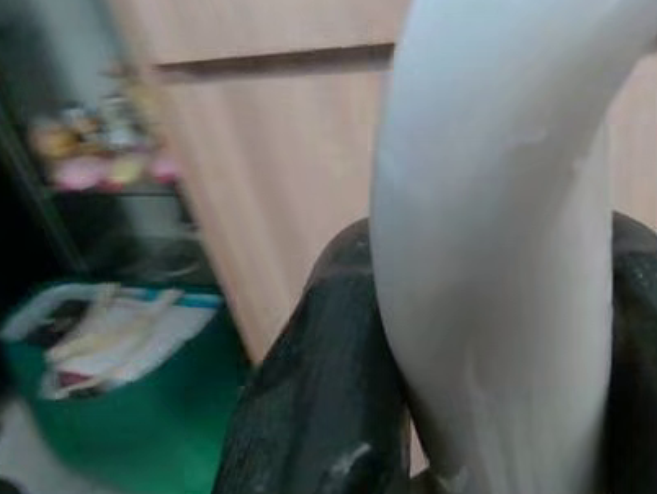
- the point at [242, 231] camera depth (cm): 67.8
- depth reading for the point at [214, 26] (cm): 54.7
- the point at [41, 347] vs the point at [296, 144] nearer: point at [296, 144]
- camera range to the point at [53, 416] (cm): 99.3
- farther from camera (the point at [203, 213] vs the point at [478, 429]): point at [203, 213]
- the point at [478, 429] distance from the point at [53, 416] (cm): 104.0
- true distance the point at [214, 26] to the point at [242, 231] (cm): 20.8
